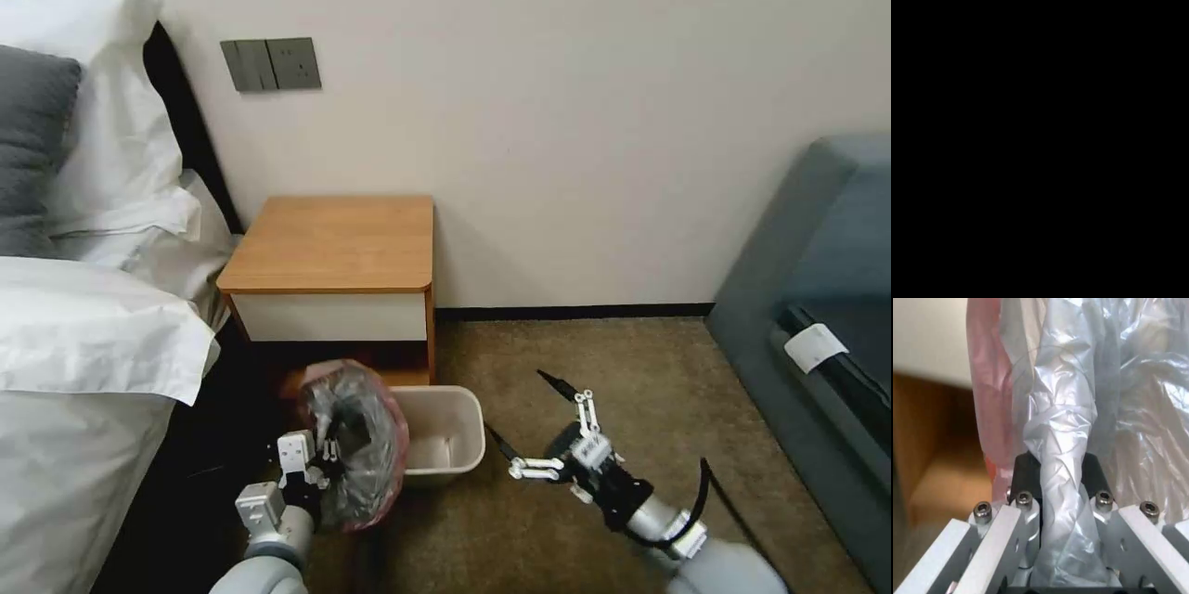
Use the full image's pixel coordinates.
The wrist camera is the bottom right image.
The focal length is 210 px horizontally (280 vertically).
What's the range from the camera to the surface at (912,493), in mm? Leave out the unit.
413
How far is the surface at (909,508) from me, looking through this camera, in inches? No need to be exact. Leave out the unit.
16
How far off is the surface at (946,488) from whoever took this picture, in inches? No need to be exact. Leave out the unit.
17
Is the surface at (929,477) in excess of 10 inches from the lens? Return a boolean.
true
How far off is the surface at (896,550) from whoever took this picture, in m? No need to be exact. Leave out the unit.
0.39
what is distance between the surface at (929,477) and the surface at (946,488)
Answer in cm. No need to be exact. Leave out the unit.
5
